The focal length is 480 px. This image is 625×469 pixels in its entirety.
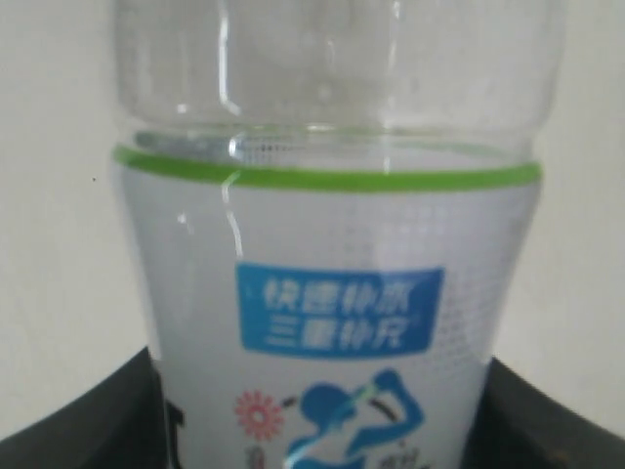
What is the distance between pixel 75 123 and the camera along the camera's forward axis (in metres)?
0.163

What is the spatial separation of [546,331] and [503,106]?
8.9cm

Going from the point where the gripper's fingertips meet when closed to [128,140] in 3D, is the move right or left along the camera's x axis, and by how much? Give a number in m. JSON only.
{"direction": "left", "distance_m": 0.066}

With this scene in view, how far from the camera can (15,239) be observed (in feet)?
0.562

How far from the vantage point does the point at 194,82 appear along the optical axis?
0.557ft

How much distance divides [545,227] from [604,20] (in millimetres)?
73

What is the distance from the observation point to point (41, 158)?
16.5cm

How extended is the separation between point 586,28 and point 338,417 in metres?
0.156

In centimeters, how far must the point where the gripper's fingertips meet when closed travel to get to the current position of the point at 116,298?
9.3

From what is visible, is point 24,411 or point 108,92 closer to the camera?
point 108,92

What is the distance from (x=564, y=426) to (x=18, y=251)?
0.573ft

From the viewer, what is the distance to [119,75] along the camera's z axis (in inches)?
6.38

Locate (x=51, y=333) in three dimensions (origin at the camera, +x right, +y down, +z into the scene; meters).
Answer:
(-0.096, 0.044, 0.180)

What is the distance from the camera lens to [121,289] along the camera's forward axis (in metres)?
0.178

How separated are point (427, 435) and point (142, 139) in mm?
142

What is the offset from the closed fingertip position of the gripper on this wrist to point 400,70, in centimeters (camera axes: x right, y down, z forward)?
(3.0, -8.4, 4.8)

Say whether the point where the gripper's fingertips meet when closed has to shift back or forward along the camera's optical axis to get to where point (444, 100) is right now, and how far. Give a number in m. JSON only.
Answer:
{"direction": "forward", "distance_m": 0.051}

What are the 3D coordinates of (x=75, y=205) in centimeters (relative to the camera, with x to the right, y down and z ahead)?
(-8.2, -0.3, 16.9)

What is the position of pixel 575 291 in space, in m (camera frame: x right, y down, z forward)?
(0.101, 0.029, 0.186)

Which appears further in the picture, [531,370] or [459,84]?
[531,370]

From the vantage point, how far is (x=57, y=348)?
0.182 m

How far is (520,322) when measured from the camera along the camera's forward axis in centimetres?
18.8

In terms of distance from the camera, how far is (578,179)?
175 millimetres

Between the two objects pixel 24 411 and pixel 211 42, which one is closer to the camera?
pixel 211 42

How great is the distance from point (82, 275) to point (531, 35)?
17.7 centimetres
